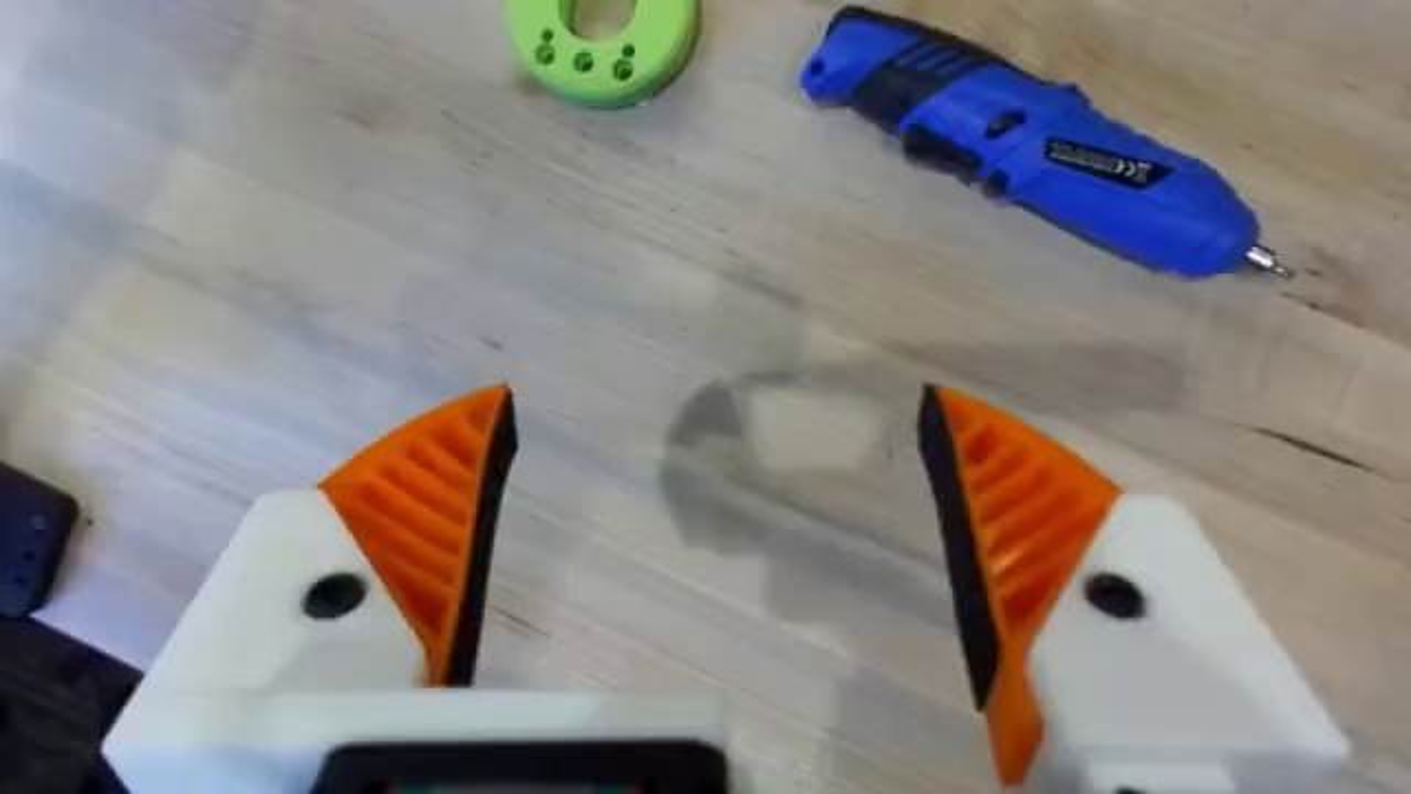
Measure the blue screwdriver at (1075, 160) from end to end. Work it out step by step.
Physical size ~ 22.1 cm
Edge pixels: (823, 44), (1273, 252)
Apparent size = sqrt((1273 - 823)**2 + (252 - 44)**2) = 496 px
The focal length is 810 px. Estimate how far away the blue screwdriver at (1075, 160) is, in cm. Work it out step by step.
Depth = focal length * physical size / apparent size = 810 * 22.1 / 496 = 36.1 cm
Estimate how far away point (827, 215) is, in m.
0.387
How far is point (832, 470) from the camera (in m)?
0.392
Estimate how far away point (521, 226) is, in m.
0.404
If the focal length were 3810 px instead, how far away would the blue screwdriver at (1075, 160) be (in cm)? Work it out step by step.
Depth = focal length * physical size / apparent size = 3810 * 22.1 / 496 = 169.8 cm
